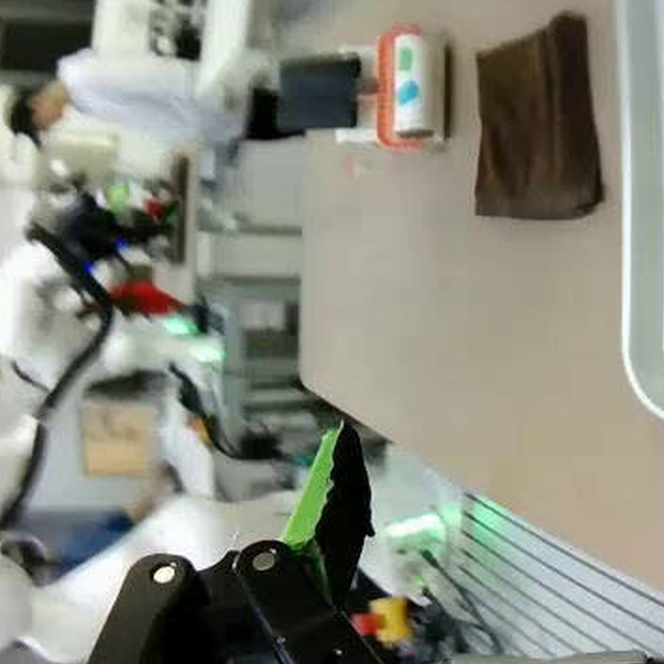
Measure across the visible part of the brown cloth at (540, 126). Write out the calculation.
Real size ≈ 15.7 cm
Edge pixels: (540, 30), (540, 218)
Size in the image = 218 − 30 = 188 px
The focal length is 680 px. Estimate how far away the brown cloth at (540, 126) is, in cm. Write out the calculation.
Distance from the camera = focal length × real size / size in the image = 680 × 15.7 / 188 = 56.8 cm
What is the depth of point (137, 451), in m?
2.942
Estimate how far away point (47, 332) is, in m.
0.803
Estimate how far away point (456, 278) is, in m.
0.671
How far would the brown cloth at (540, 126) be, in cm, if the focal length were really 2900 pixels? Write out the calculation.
Distance from the camera = focal length × real size / size in the image = 2900 × 15.7 / 188 = 242.2 cm
